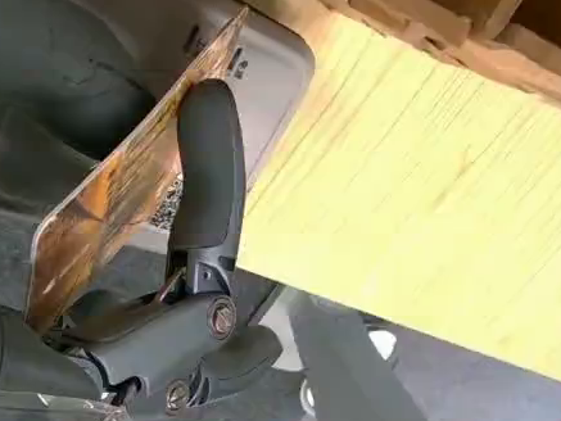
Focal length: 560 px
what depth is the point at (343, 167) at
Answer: 258 millimetres
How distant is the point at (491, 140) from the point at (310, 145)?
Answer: 108 millimetres
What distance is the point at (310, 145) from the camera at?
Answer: 242 millimetres
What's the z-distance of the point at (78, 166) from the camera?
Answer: 172 millimetres
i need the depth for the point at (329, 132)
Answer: 243 millimetres
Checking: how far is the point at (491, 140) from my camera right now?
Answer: 299 millimetres
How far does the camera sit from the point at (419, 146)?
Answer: 275 millimetres
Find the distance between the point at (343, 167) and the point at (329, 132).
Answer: 22 millimetres
